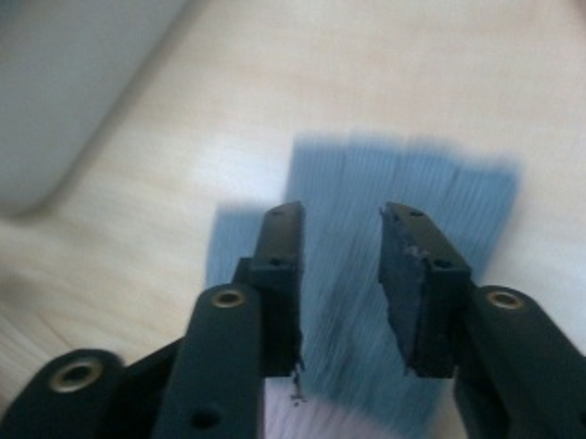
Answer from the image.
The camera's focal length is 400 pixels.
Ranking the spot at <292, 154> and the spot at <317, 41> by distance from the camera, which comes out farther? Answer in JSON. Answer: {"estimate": "spot at <317, 41>"}
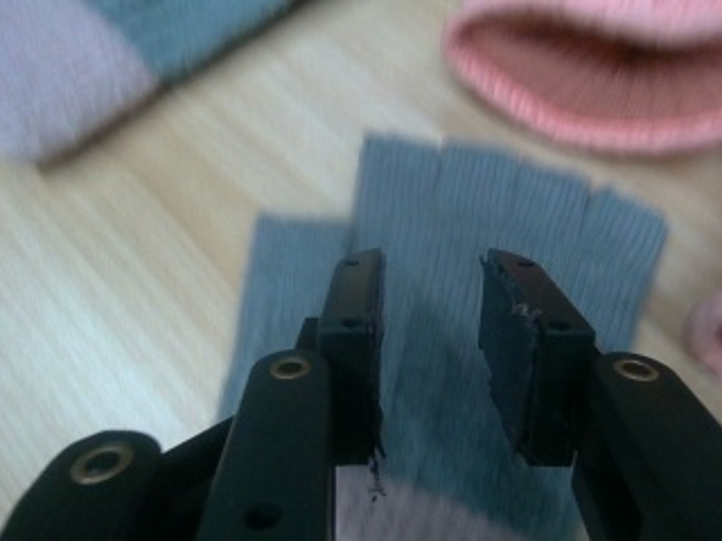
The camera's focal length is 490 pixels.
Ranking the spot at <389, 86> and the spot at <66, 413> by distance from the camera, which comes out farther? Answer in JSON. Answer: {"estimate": "spot at <389, 86>"}
